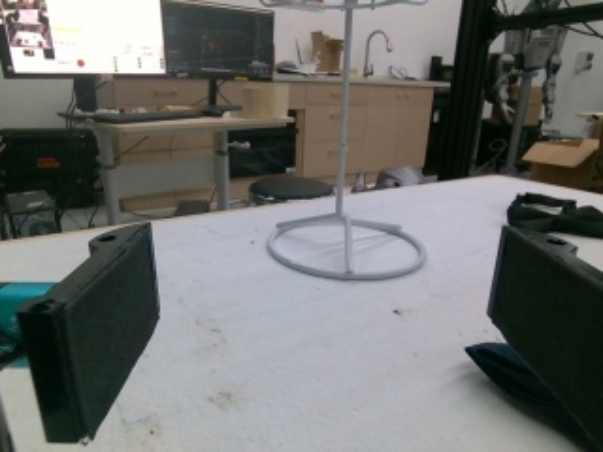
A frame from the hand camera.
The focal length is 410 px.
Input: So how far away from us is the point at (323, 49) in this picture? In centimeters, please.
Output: 312.2 cm
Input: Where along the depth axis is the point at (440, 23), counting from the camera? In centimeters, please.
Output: 360.4 cm
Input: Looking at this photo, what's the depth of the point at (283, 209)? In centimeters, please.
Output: 47.2 cm
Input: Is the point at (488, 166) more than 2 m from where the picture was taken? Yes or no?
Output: yes
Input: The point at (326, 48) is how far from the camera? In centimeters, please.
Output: 312.2 cm
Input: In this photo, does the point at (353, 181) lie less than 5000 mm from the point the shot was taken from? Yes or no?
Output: yes
